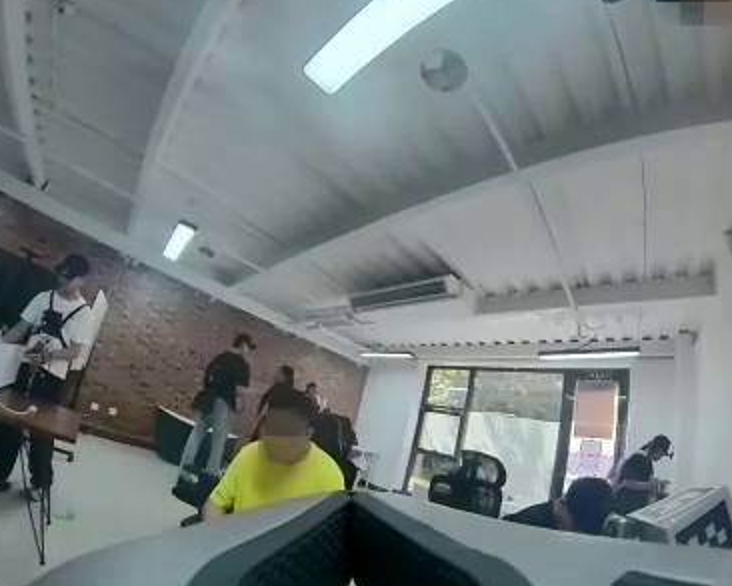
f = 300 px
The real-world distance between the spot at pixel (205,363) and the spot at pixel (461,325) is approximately 3.92 m.
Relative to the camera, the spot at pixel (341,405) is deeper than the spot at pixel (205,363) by 1.63 m.
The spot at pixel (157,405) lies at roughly 3.52 m from the camera.
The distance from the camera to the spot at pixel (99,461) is 2.16 m.
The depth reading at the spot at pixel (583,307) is 2.79 m.
